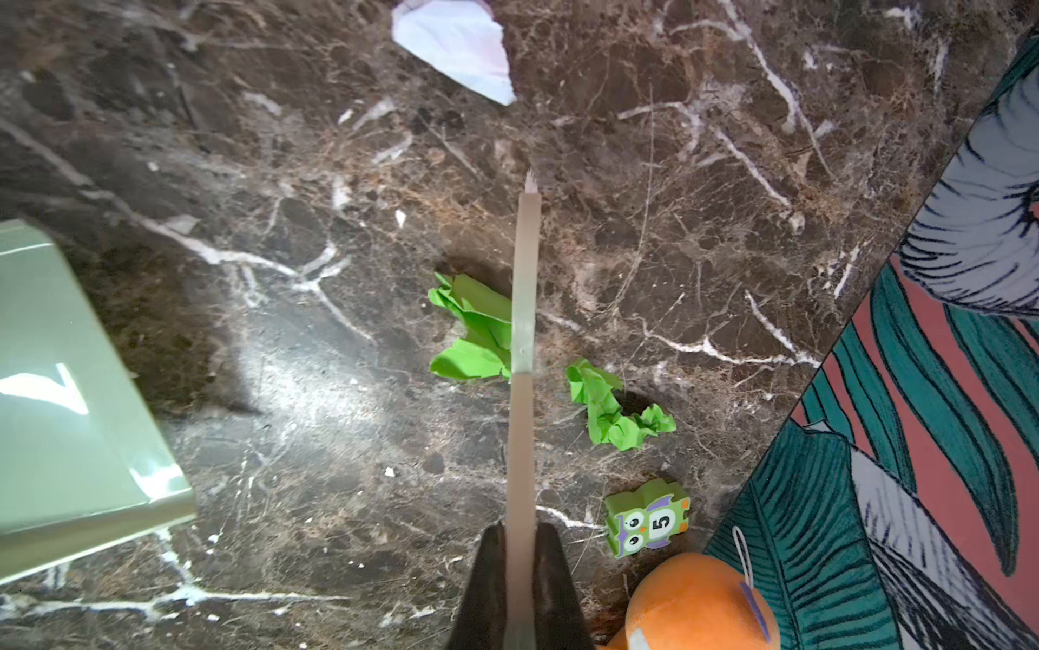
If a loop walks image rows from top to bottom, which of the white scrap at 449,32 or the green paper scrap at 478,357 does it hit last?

the green paper scrap

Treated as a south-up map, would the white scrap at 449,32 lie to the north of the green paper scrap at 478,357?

no

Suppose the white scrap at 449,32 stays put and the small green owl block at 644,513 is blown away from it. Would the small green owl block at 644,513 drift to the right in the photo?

yes

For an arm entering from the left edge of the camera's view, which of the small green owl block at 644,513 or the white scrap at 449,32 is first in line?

the white scrap

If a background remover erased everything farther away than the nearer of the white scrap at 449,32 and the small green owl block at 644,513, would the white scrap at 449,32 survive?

yes

